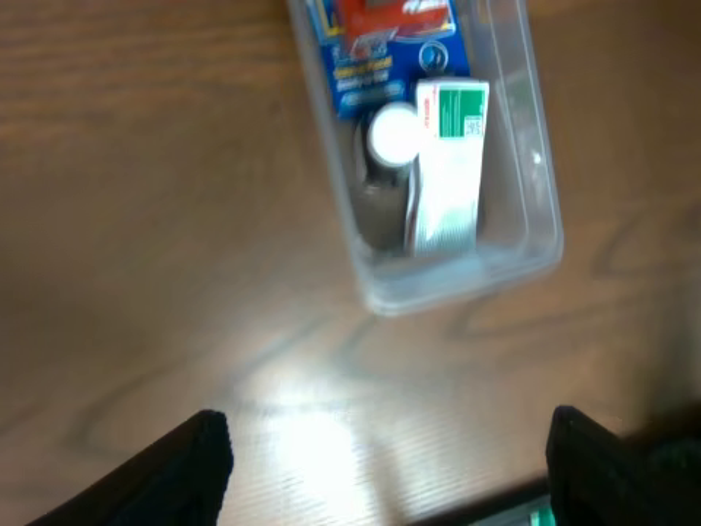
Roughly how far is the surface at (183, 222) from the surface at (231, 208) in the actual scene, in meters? 0.037
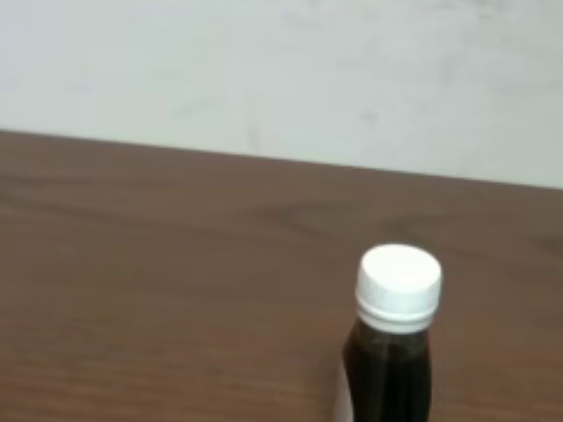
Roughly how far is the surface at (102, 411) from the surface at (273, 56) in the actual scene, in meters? 0.326
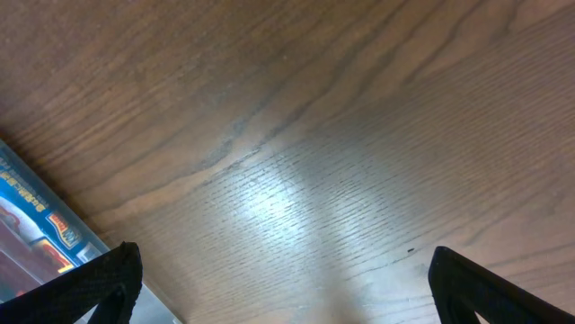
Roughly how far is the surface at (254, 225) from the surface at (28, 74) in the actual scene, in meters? 0.212
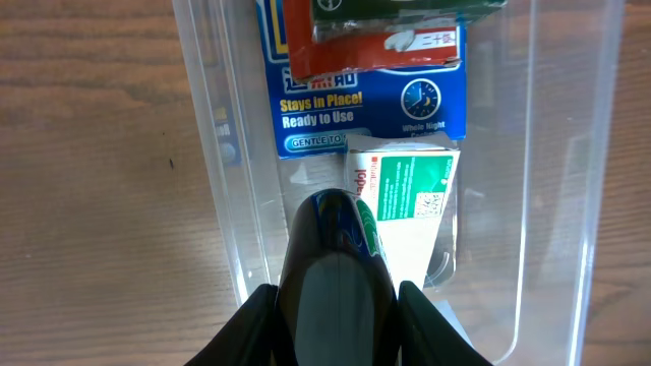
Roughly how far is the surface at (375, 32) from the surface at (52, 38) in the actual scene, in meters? 0.184
